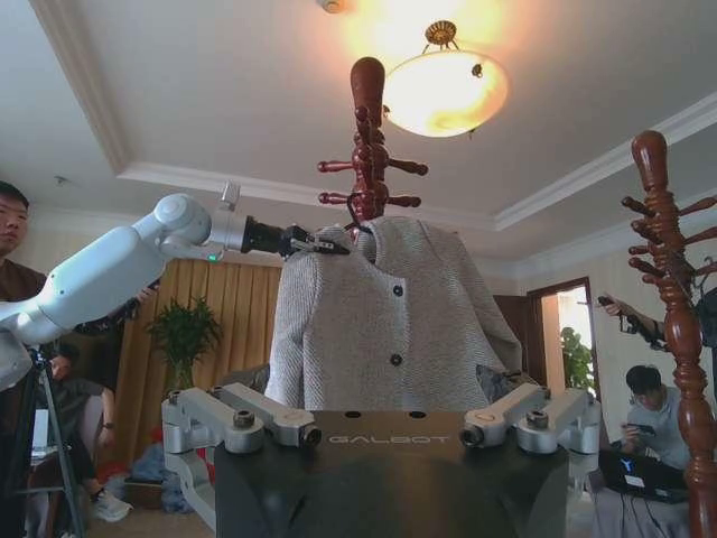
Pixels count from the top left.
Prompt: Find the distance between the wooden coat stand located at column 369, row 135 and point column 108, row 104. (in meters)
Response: 2.51

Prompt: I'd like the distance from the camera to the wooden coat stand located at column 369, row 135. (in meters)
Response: 1.00

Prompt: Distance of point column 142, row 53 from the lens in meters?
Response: 2.32

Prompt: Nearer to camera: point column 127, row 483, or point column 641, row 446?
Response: point column 641, row 446

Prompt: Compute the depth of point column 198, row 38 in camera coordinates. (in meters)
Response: 2.20

